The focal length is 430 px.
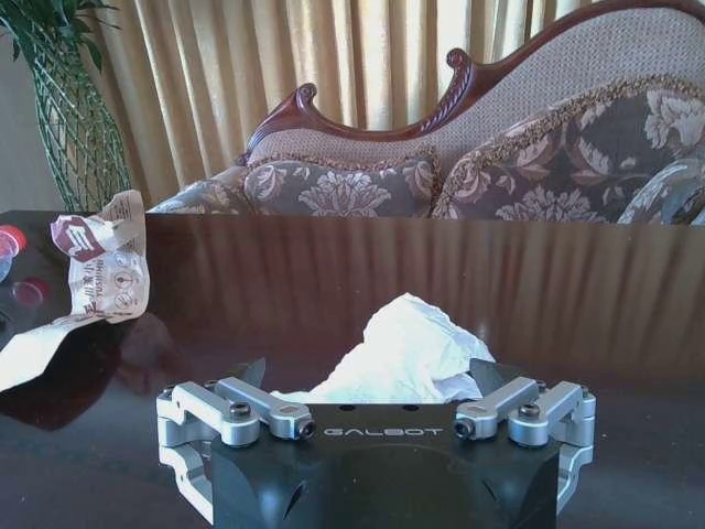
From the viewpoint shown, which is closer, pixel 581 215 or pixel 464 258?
pixel 464 258

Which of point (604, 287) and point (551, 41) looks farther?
point (551, 41)

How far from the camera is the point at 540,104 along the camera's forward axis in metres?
1.384

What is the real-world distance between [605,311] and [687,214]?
0.806 meters

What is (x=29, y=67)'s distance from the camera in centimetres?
168.7

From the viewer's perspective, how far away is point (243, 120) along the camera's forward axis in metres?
2.366

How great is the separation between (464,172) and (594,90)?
1.345ft

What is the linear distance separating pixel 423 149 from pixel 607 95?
556mm

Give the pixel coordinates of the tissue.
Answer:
[402, 357]

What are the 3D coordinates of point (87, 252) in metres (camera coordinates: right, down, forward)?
(-0.209, -0.011, 0.344)

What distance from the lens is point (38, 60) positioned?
167.4 cm

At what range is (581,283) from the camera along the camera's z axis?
1.144 ft

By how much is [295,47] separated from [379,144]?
0.887m

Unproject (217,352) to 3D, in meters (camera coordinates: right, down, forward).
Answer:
(-0.095, 0.062, 0.315)

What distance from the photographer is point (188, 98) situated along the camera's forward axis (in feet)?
7.658

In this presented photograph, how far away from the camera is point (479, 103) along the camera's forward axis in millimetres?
1502

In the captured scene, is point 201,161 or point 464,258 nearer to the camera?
point 464,258

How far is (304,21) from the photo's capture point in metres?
2.030
